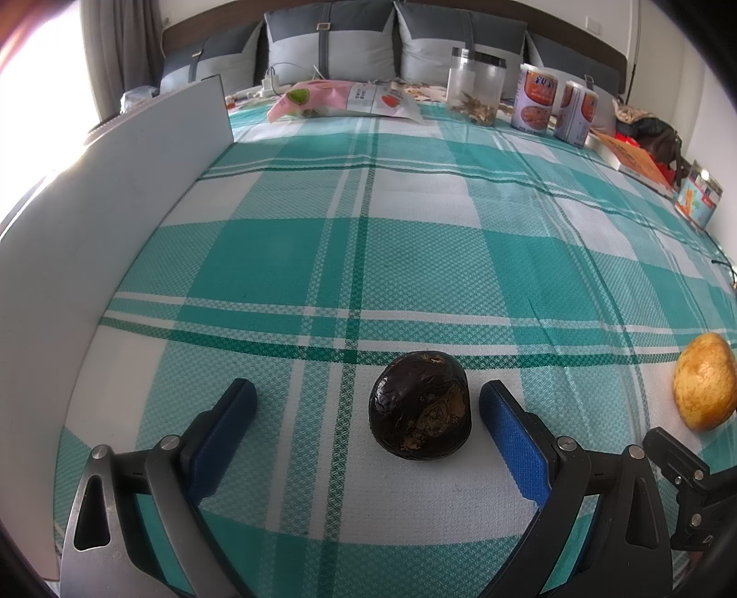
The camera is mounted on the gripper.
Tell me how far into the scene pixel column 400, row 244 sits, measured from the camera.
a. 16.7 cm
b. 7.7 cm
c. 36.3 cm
a.
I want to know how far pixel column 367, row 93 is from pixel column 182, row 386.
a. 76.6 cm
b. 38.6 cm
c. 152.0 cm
b.
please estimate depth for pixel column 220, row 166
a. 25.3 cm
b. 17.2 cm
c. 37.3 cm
a.
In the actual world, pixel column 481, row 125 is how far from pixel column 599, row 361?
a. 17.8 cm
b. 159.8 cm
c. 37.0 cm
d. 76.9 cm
c.
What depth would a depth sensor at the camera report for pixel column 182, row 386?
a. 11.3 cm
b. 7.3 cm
a.
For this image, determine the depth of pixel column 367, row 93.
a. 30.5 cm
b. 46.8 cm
a.
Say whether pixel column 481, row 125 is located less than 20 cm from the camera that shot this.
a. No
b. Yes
a.
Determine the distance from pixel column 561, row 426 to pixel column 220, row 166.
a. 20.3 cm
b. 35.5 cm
b.
